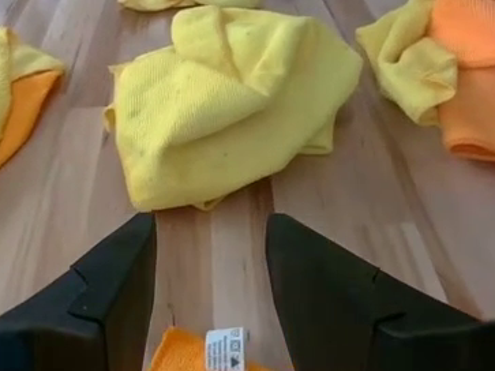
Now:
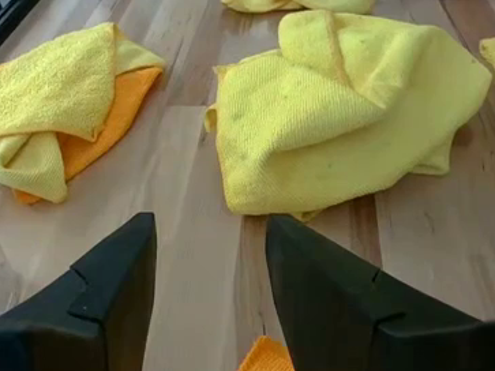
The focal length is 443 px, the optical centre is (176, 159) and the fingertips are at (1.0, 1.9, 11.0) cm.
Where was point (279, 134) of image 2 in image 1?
[174, 127]
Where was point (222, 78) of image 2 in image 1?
[119, 77]
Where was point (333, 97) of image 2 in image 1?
[222, 88]
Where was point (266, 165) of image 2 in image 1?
[163, 160]
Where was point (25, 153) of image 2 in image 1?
out of view
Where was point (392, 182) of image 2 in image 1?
[283, 164]
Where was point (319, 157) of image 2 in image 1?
[214, 147]
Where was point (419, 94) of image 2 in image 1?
[300, 81]
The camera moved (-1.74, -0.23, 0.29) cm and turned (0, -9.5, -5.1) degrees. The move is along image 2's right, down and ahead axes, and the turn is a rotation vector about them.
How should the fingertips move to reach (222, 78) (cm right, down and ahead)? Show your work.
In image 1: (119, 77)
Lens distortion: small
Corrected for the turn = (119, 77) rotated by (0, 9.5, 5.1) degrees = (200, 76)
Shift in x = 200 - 222 = -22 px
Pixels from centre = 200 - 176 = 24 px
Depth = (focal length * move right - pixels from centre * move ahead) / shift = (443 * (-1.74) - 24 * 0.29) / (-22) = (-770.82 - 6.96) / (-22) = -777.78 / (-22) = 35.4 cm
Right of the camera = (x - centre x) * depth / focal length = (222 - 176) * 35.4 / 443 = 3.7 cm
Down from the camera = (y - centre y) * depth / focal length = (78 - 159) * 35.4 / 443 = -6.5 cm
Offset = (right, down, depth) - fingertips = (3.7, -6.5, 35.4) - (1.0, 1.9, 11.0) = (2.7, -8.4, 24.4) cm
Between the fingers? no
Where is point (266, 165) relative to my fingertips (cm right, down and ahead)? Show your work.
In image 1: (163, 160)
Lens distortion: small
Corrected for the turn = (163, 160) rotated by (0, 9.5, 5.1) degrees = (237, 162)
Shift in x = 237 - 266 = -29 px
Pixels from centre = 237 - 176 = 61 px
Depth = (focal length * move right - pixels from centre * move ahead) / shift = (443 * (-1.74) - 61 * 0.29) / (-29) = (-770.82 - 17.69) / (-29) = -788.51 / (-29) = 27.2 cm
Right of the camera = (x - centre x) * depth / focal length = (266 - 176) * 27.2 / 443 = 5.5 cm
Down from the camera = (y - centre y) * depth / focal length = (165 - 159) * 27.2 / 443 = 0.4 cm
Offset = (right, down, depth) - fingertips = (5.5, 0.4, 27.2) - (1.0, 1.9, 11.0) = (4.5, -1.5, 16.2) cm
Between the fingers? no
